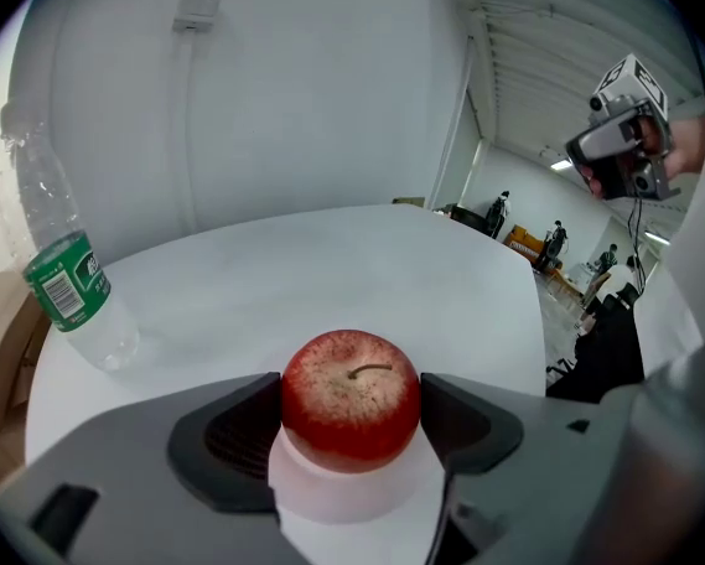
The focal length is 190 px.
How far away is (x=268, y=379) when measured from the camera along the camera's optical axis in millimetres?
69

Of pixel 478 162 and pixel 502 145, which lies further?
pixel 478 162

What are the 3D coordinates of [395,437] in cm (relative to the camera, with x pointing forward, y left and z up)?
(6.0, -1.7, -6.2)

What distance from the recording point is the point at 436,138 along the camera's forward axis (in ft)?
3.84

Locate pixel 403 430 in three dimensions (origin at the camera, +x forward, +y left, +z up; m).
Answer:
(0.062, -0.021, -0.060)

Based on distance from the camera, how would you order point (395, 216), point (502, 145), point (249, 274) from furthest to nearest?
point (502, 145) > point (395, 216) > point (249, 274)

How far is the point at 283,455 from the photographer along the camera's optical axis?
0.273ft

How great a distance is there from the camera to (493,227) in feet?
10.13

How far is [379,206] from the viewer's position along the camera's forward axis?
0.63 m

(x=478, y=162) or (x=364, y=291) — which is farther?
(x=478, y=162)

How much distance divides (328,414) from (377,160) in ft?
3.17

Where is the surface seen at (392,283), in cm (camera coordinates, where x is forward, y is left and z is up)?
(25.9, -5.6, -0.1)

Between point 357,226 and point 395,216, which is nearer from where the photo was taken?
point 357,226

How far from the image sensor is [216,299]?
17.7 centimetres

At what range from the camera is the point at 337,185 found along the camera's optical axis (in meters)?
0.68

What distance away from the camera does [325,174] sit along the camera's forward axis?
1.998ft

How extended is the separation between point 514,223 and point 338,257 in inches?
186.02

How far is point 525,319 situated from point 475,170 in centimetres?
471.7

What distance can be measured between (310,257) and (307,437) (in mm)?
244

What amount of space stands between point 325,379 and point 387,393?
0.03m

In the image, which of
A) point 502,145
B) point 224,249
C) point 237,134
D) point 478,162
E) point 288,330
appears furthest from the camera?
point 478,162

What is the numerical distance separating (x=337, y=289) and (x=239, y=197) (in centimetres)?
41.2

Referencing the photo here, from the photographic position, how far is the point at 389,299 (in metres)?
0.23
